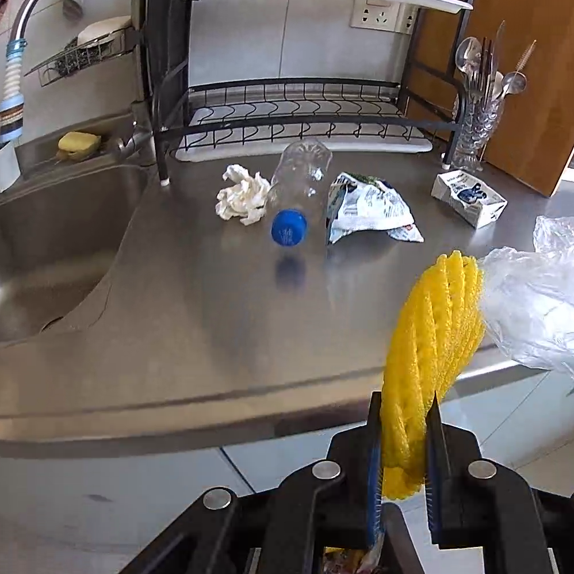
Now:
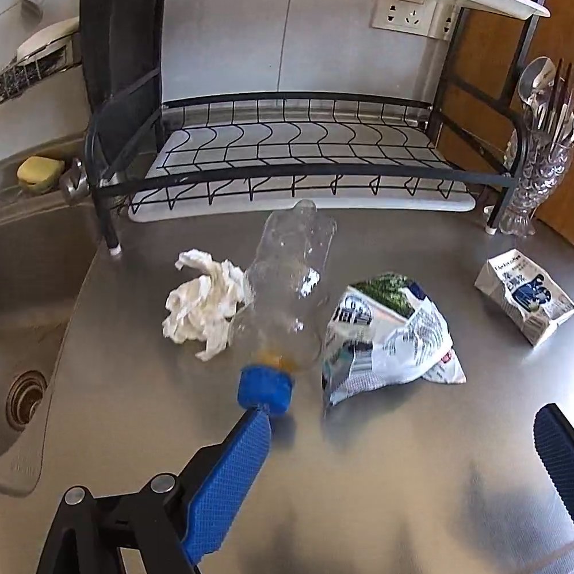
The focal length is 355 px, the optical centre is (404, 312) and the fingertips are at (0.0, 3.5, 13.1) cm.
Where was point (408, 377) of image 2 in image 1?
[380, 225]
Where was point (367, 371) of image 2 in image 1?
[354, 214]
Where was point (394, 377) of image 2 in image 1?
[371, 223]
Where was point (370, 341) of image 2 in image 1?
[356, 198]
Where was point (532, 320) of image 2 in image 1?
[471, 207]
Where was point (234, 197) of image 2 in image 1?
[259, 142]
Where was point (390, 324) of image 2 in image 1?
[368, 194]
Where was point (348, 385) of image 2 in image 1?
[343, 225]
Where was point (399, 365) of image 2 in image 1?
[374, 214]
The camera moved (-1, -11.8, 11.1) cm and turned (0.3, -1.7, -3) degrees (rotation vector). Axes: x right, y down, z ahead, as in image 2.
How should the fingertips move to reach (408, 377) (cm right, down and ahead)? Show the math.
Same point in image 1: (380, 225)
Lens distortion: small
Corrected for the turn = (380, 225) rotated by (-0.3, 1.7, 3) degrees = (395, 226)
Parallax in y = 226 - 377 = -151 px
Pixels from centre = 226 - 312 = -86 px
Depth = (focal length * move down - pixels from centre * move ahead) / parallax = (355 * (-11.8) - (-86) * 11.1) / (-151) = (-4189 - (-954.6)) / (-151) = -3234.4 / (-151) = 21.4 cm
Right of the camera = (x - centre x) * depth / focal length = (408 - 404) * 21.4 / 355 = 0.2 cm
Down from the camera = (y - centre y) * depth / focal length = (377 - 312) * 21.4 / 355 = 3.9 cm
Offset = (right, down, depth) - fingertips = (0.2, 3.9, 21.4) - (0.0, 3.5, 13.1) = (0.2, 0.4, 8.3) cm
Between the fingers? no
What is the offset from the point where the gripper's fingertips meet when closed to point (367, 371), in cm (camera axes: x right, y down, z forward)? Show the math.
Same point in image 1: (354, 214)
Lens distortion: small
Corrected for the turn = (354, 214) rotated by (-0.3, 1.7, 3) degrees = (370, 214)
Parallax in y = 214 - 371 = -157 px
Pixels from centre = 214 - 312 = -98 px
Depth = (focal length * move down - pixels from centre * move ahead) / parallax = (355 * (-11.8) - (-98) * 11.1) / (-157) = (-4189 - (-1087.8)) / (-157) = -3101.2 / (-157) = 19.8 cm
Right of the camera = (x - centre x) * depth / focal length = (367 - 404) * 19.8 / 355 = -2.1 cm
Down from the camera = (y - centre y) * depth / focal length = (371 - 312) * 19.8 / 355 = 3.3 cm
Offset = (right, down, depth) - fingertips = (-2.1, 3.3, 19.8) - (0.0, 3.5, 13.1) = (-2.1, -0.2, 6.7) cm
Between the fingers? no
